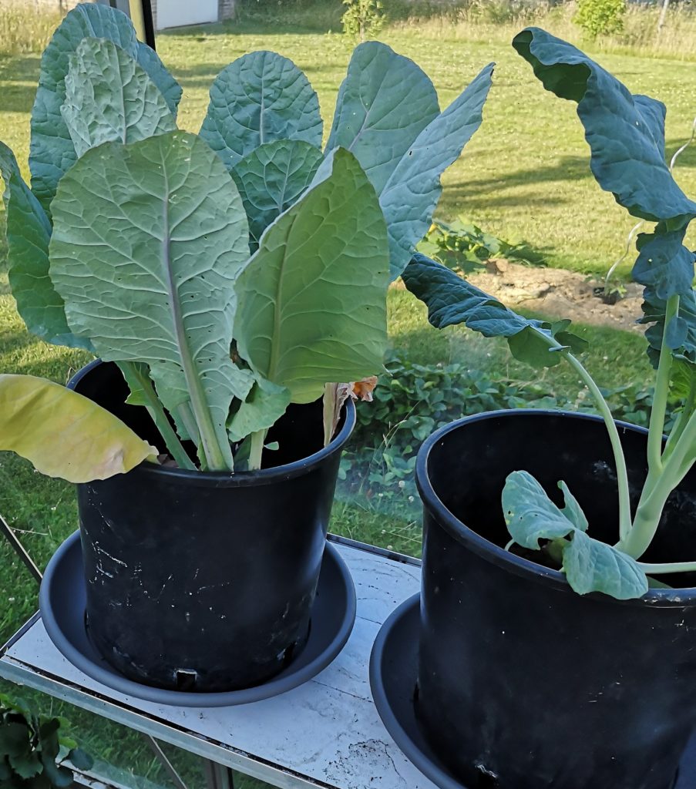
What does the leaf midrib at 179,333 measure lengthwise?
11.4 in
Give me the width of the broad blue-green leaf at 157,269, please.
6.6 in
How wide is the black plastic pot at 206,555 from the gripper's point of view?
10.3 in
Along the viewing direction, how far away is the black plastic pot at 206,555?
46.4 in
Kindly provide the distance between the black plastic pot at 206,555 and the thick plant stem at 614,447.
16.5 in
